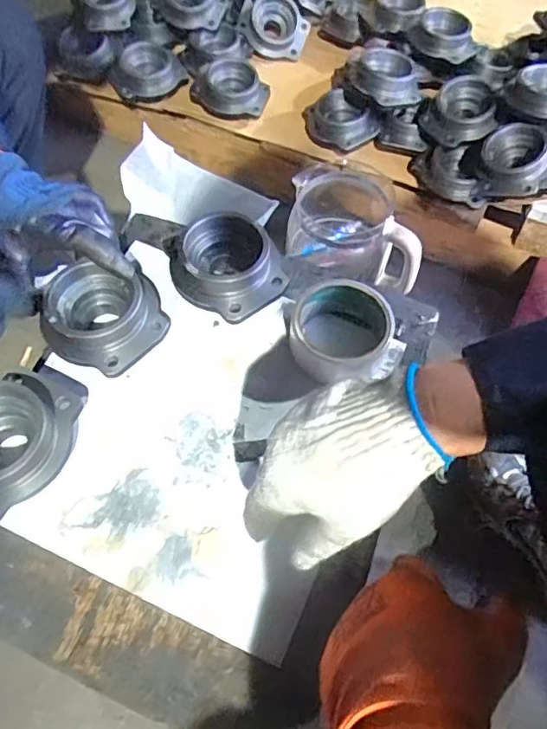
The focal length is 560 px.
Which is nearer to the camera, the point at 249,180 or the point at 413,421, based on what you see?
the point at 413,421

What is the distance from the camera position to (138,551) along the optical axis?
43.5 cm

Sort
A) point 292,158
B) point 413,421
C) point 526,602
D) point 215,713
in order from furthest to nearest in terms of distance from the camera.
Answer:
point 292,158 → point 526,602 → point 215,713 → point 413,421

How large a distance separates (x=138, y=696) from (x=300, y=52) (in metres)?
1.03

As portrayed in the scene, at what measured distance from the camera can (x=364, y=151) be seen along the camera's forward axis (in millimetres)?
879

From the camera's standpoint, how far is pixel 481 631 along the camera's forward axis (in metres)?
0.27

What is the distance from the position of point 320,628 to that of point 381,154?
710 millimetres

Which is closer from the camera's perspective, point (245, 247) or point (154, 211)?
point (245, 247)

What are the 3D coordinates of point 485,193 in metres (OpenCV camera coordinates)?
(0.302, -0.244, 0.795)

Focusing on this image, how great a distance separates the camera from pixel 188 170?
3.043 feet

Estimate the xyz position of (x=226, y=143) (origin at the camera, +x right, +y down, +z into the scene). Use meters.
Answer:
(-0.081, -0.379, 0.953)

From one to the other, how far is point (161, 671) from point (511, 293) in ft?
2.51

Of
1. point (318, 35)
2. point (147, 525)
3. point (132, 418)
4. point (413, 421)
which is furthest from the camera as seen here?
point (318, 35)

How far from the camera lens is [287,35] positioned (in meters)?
1.02

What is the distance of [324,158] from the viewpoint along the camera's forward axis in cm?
89.2

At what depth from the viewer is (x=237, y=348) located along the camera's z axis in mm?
523

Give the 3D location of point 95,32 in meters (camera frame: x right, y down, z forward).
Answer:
(-0.295, -0.551, 0.923)

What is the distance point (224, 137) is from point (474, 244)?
0.45 m

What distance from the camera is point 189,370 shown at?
1.698ft

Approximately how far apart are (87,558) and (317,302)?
28.9cm

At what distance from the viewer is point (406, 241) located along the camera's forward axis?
0.76 metres

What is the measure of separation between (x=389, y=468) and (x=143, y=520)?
0.808ft

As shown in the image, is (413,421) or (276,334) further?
(276,334)
